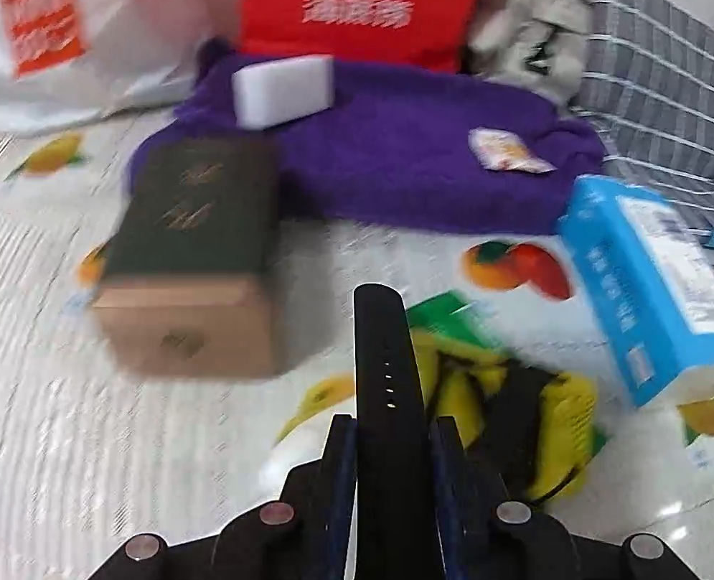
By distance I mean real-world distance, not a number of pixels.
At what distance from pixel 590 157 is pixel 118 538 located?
431 millimetres

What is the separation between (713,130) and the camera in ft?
1.333

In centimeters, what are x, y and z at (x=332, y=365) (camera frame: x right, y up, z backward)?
(-1.2, -3.8, -22.0)

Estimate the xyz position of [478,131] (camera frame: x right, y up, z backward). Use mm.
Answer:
(111, 151, -385)

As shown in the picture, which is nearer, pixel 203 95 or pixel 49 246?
pixel 49 246

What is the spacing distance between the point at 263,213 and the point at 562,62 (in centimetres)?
39.6

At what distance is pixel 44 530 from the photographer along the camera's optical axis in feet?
0.459

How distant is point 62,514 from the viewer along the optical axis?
14.7 cm

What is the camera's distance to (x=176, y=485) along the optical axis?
0.552 feet

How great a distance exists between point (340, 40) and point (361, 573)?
0.430 meters

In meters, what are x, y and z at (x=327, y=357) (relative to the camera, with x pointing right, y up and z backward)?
(-0.015, -0.034, -0.223)

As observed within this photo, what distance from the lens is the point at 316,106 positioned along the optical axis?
360mm

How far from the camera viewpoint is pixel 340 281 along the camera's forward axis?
257 mm

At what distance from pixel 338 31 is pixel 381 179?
8.48 inches

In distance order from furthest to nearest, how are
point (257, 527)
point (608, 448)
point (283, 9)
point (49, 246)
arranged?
point (283, 9) > point (49, 246) > point (608, 448) > point (257, 527)

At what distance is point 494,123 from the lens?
0.403 meters

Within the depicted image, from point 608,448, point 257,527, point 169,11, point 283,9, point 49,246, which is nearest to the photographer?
point 257,527

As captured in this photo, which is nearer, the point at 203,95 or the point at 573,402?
the point at 573,402

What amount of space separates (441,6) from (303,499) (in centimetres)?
43.6

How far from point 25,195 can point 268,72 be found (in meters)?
0.221

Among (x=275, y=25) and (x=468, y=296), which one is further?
(x=275, y=25)

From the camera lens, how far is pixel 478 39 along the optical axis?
412 mm

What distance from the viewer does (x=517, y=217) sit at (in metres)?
0.294
